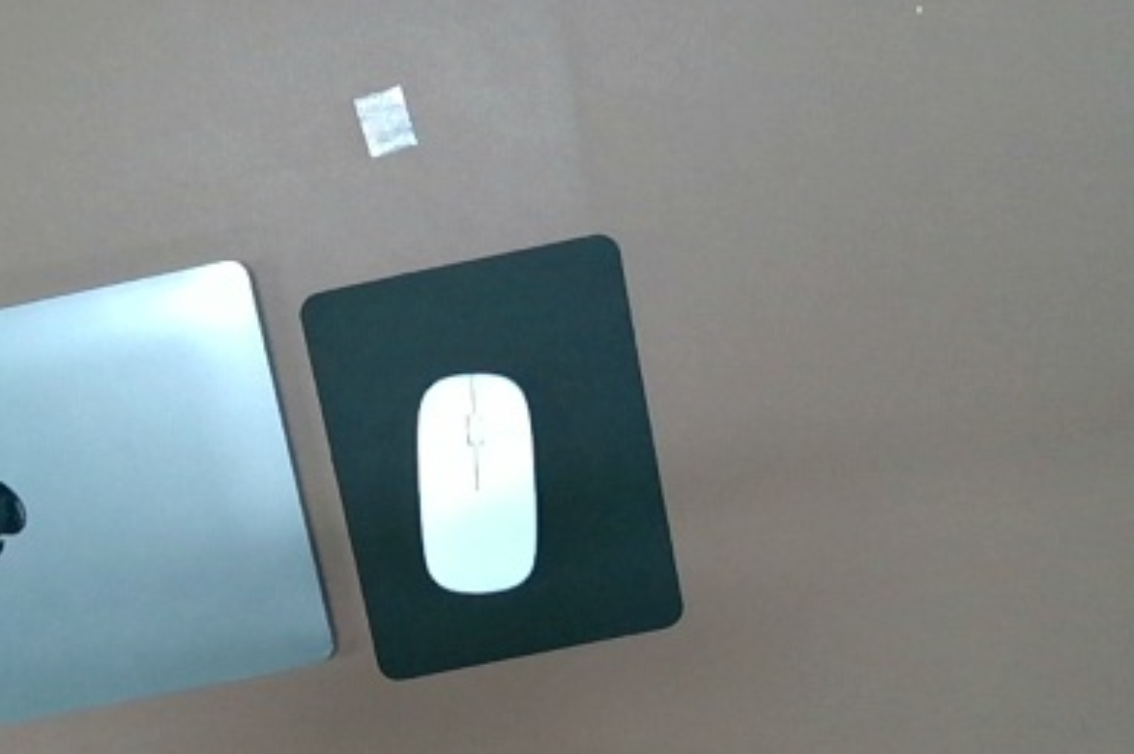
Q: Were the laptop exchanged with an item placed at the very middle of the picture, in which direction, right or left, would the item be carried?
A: Left.
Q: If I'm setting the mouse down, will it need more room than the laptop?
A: No.
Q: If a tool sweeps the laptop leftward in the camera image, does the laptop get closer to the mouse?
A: No.
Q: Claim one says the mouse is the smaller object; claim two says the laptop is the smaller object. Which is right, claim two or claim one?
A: Claim one.
